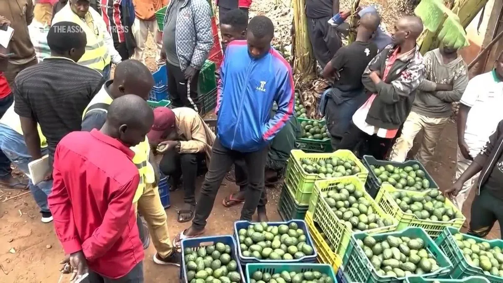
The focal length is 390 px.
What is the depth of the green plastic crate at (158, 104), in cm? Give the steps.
Edge pixels: (147, 103), (170, 102)
Real span: about 31.1 cm
Span in the image = sqrt((170 - 147)^2 + (103 - 102)^2) = 23 px
Distance from the camera = focal length * real span / span in the image = 390 * 31.1 / 23 = 527.3 cm
